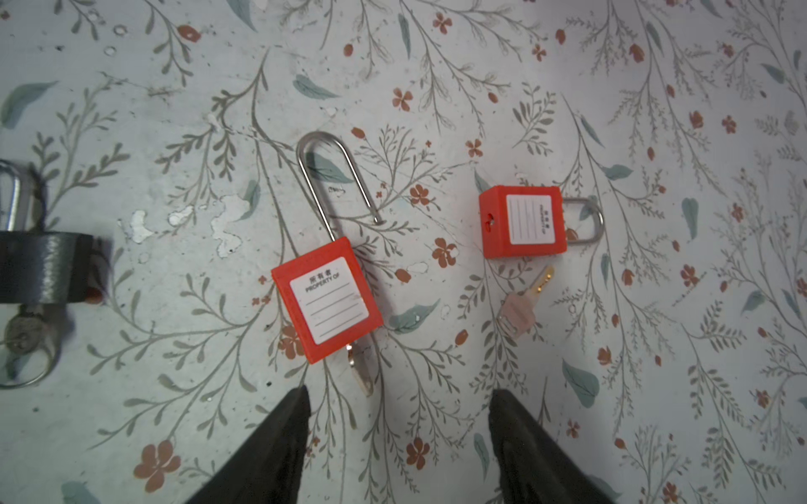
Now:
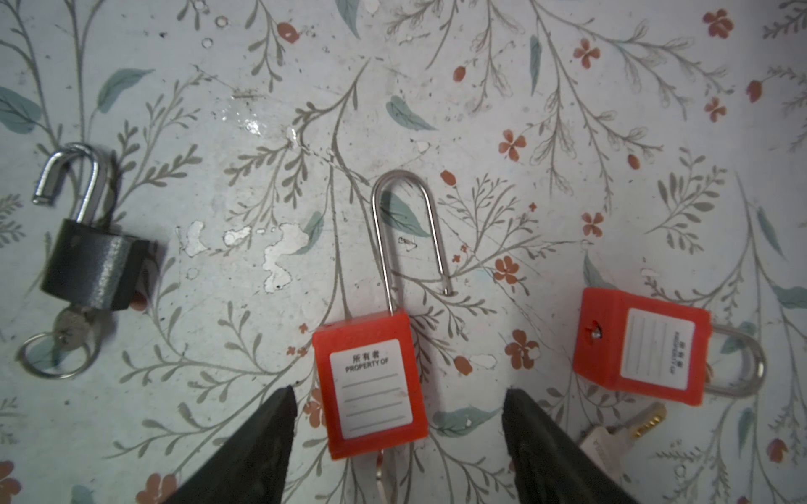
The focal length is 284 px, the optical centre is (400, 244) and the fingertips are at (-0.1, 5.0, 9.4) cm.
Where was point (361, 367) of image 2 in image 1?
[318, 285]
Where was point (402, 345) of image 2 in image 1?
[347, 260]
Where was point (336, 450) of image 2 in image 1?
[312, 355]
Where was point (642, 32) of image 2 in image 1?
[478, 3]
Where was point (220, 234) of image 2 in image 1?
[163, 217]
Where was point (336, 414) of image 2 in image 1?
[305, 326]
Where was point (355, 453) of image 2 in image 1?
[328, 353]
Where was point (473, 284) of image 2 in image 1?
[396, 211]
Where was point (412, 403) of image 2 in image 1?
[365, 302]
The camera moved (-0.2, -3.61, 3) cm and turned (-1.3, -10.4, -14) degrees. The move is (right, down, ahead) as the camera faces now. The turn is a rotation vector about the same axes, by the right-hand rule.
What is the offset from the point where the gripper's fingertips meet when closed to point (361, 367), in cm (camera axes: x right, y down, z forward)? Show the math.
In image 1: (318, 285)
Lens distortion: small
Corrected for the turn = (318, 285) rotated by (1.3, 10.4, 14) degrees = (365, 263)
Shift in y = 263 - 367 = -104 px
Pixels from centre = 263 - 244 = 19 px
Depth = (focal length · move down - pixels from centre · move ahead) / shift = (284 · (-3.61) - 19 · 3) / (-104) = (-1025.24 - 57) / (-104) = -1082.24 / (-104) = 10.4 cm
Right of the camera ≈ -1.5 cm
Down from the camera ≈ 4.3 cm
From the fingertips = (right, down, depth) - fingertips = (-1.5, 4.3, 10.4) - (-0.1, 5.0, 9.4) = (-1.4, -0.7, 1.0) cm
Between the fingers? maybe
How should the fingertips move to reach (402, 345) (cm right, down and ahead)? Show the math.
In image 1: (347, 260)
Lens distortion: small
Corrected for the turn = (347, 260) rotated by (1.3, 10.4, 14) degrees = (397, 247)
Shift in y = 247 - 345 = -98 px
Pixels from centre = 247 - 244 = 3 px
Depth = (focal length · move down - pixels from centre · move ahead) / shift = (284 · (-3.61) - 3 · 3) / (-98) = (-1025.24 - 9) / (-98) = -1034.24 / (-98) = 10.6 cm
Right of the camera ≈ 0.1 cm
Down from the camera ≈ 3.5 cm
From the fingertips = (right, down, depth) - fingertips = (0.1, 3.5, 10.6) - (-0.1, 5.0, 9.4) = (0.2, -1.5, 1.2) cm
Between the fingers? no
